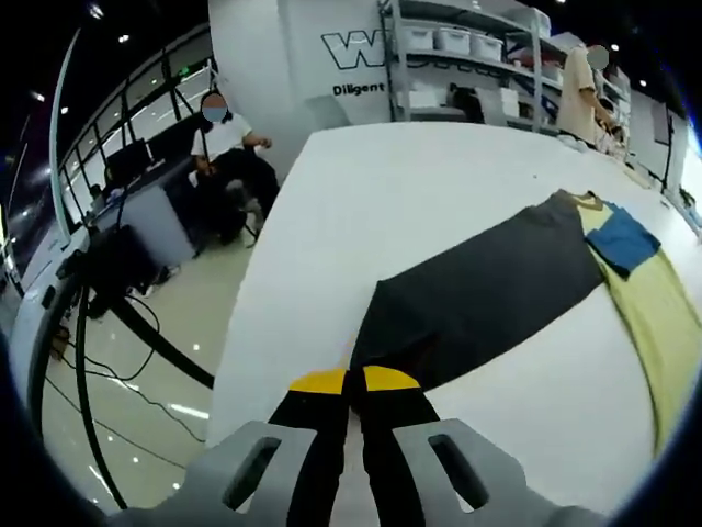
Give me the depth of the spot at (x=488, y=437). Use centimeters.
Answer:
About 9.0 cm.
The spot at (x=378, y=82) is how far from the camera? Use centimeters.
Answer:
189.0 cm from the camera.
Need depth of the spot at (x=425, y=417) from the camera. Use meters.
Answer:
Estimated at 0.062 m.
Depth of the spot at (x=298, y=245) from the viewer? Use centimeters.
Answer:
The camera is 24.5 cm from the spot at (x=298, y=245).
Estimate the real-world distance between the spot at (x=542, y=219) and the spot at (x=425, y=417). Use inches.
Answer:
Estimated: 11.5 in.
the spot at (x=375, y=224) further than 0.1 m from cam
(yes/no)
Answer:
yes
